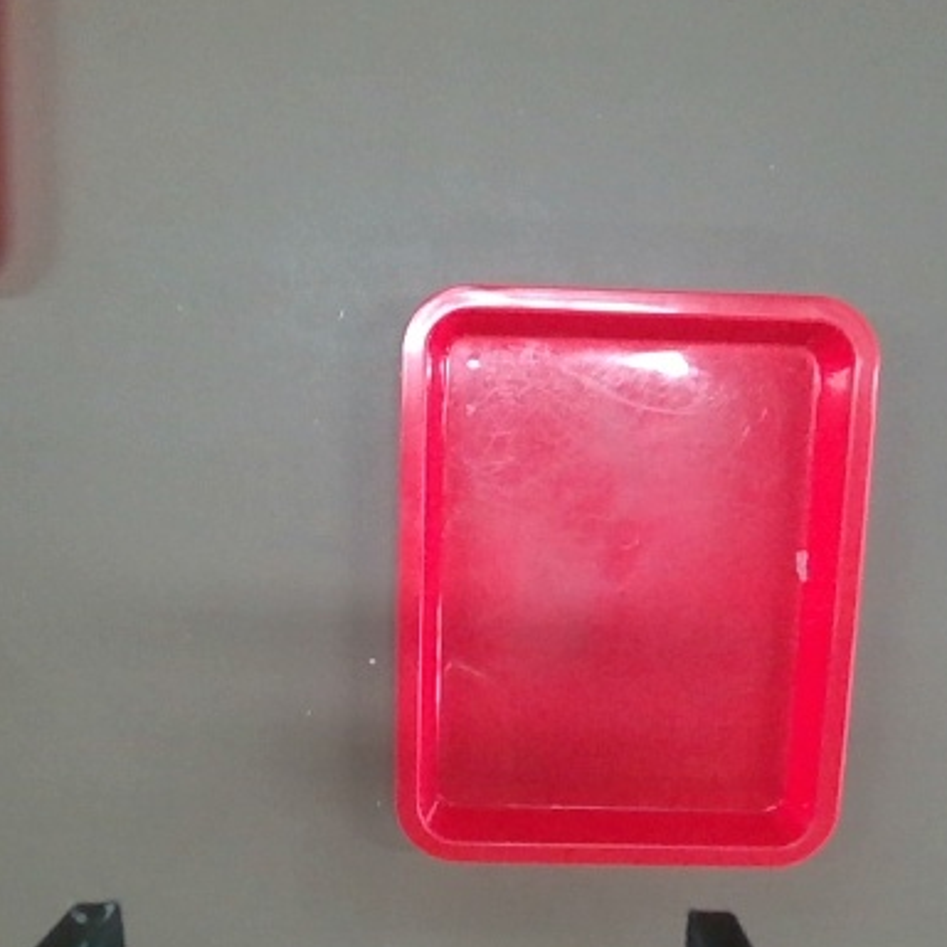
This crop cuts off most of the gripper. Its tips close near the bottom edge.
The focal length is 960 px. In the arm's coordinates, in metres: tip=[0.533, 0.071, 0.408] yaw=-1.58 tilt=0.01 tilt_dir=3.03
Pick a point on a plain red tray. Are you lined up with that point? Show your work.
Plain red tray: pixel (639, 839)
Where the gripper would land: (453, 596)
Gap right in the picture: about 0.110 m
Gap up in the picture: about -0.147 m
Picture right, in the arm's axes = (cos(yaw), sin(yaw)) = (cos(-1.58), sin(-1.58)) = (-0.009, -1.000)
Picture up, in the arm's axes = (-sin(yaw), cos(yaw)) = (1.000, -0.009)
Move = gap right * picture right + gap up * picture up = 0.110 * (-0.009, -1.000) + (-0.147) * (1.000, -0.009) = (-0.148, -0.109) m
New position = tip + move = (0.533, 0.071) + (-0.148, -0.109) = (0.385, -0.038) m
Distance to move = sqrt((-0.148)^2 + (-0.109)^2) = 0.184 m
Lined up (within 0.02 m)? 0.184 >= 0.02, so no
